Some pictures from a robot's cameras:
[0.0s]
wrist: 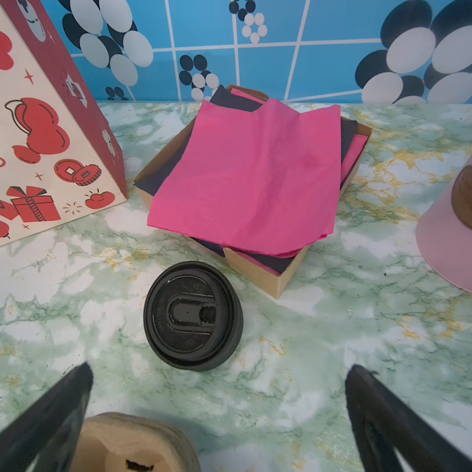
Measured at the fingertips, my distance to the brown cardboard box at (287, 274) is 17.0 cm.
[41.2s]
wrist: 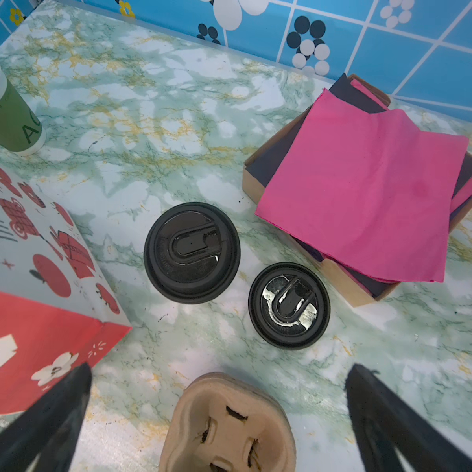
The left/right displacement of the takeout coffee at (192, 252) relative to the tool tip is 1.8 cm left.
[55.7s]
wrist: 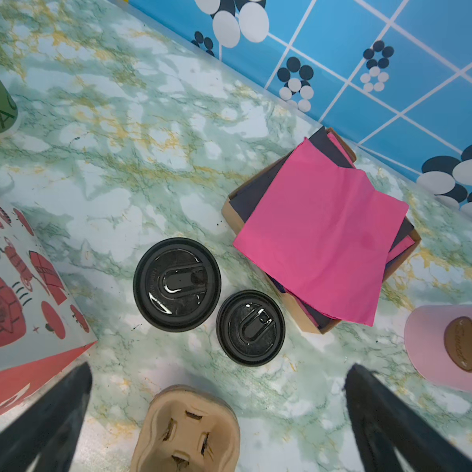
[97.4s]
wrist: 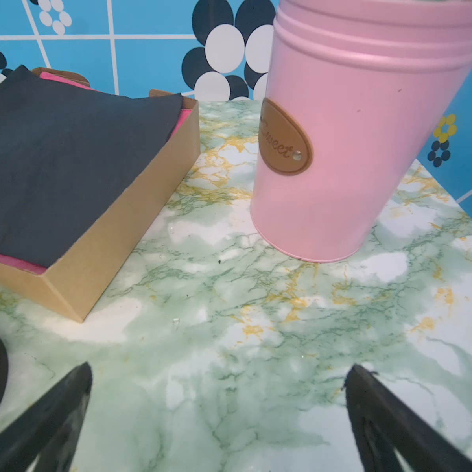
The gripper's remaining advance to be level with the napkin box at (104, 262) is 8.9 cm.
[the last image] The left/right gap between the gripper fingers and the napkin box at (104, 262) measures 7.4 cm left.
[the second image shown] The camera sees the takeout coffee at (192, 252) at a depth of 22.6 cm.
